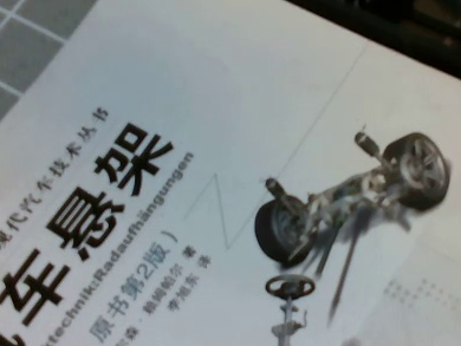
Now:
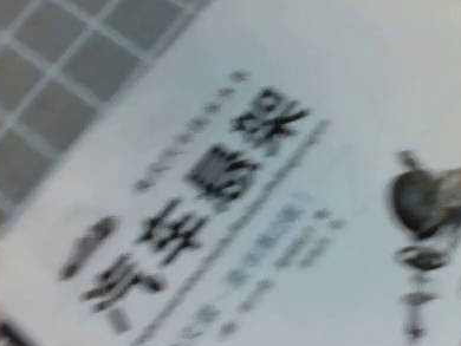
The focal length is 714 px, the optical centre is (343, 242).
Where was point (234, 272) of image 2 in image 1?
[100, 322]
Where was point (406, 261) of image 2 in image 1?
[274, 291]
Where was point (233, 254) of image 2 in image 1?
[98, 302]
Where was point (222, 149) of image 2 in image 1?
[85, 192]
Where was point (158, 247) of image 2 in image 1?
[19, 305]
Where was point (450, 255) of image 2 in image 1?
[318, 281]
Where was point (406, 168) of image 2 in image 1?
[272, 195]
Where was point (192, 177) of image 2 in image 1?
[54, 226]
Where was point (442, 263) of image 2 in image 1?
[310, 290]
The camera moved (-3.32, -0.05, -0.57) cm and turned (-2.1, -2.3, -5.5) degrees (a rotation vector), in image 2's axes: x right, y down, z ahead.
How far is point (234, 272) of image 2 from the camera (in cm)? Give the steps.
Same point in image 1: (100, 322)
Lens distortion: small
With the camera's turn undone = (100, 322) rotated by (2.1, 2.3, 5.5) degrees = (127, 273)
Disparity in x = 127 - 234 = -107 px
Pixels from centre = 127 - 343 = -216 px
Depth = (focal length * move right - pixels from centre * move ahead) / disparity = (714 * (-3.32) - (-216) * (-0.57)) / (-107) = (-2370.48 - 123.12) / (-107) = -2493.6 / (-107) = 23.3 cm
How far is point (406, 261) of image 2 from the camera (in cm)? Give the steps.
Same point in image 1: (274, 291)
Lens distortion: small
With the camera's turn undone = (274, 291) rotated by (2.1, 2.3, 5.5) degrees = (300, 259)
Disparity in x = 300 - 406 = -106 px
Pixels from centre = 300 - 343 = -43 px
Depth = (focal length * move right - pixels from centre * move ahead) / disparity = (714 * (-3.32) - (-43) * (-0.57)) / (-106) = (-2370.48 - 24.51) / (-106) = -2394.99 / (-106) = 22.6 cm
